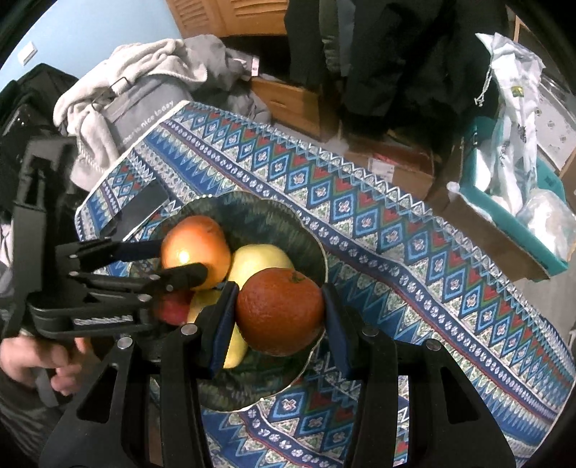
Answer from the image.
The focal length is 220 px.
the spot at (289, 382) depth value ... 0.148 meters
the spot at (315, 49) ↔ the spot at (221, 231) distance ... 0.470 meters
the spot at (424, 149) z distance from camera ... 0.540 meters
